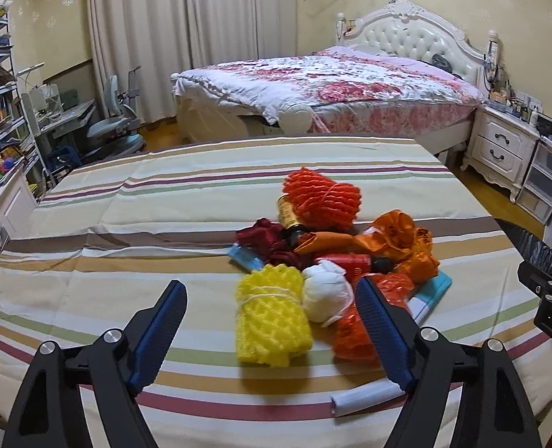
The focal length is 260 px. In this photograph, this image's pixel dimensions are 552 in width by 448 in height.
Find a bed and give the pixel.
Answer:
(329, 91)

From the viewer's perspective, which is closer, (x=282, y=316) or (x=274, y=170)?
(x=282, y=316)

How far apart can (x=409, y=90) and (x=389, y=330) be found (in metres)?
1.193

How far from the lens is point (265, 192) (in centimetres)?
32.3

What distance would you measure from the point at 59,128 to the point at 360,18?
311.5 centimetres

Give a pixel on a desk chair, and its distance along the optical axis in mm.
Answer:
(117,128), 1735 mm

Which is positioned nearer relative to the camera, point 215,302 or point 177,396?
point 177,396

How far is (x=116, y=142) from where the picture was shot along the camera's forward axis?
2001mm

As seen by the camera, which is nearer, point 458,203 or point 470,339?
point 470,339

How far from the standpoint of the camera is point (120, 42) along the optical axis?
1.756 m

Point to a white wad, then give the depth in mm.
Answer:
(325, 295), 166 mm

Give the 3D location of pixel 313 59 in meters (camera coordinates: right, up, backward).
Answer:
(0.327, 1.404, -1.853)

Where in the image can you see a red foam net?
(323,199)

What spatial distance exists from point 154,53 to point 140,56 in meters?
0.158

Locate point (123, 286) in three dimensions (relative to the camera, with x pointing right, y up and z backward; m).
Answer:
(-0.148, -0.063, -0.213)

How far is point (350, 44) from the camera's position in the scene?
2.310m

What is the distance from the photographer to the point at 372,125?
84.7 centimetres

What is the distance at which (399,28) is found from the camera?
1.710 m

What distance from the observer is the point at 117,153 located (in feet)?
6.248

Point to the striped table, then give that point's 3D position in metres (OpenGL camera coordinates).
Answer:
(167,237), at (-0.120, -0.015, -0.265)

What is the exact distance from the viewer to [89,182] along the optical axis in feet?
1.276

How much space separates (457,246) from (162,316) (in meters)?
0.281

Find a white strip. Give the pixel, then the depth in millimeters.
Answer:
(367,395), 128 millimeters
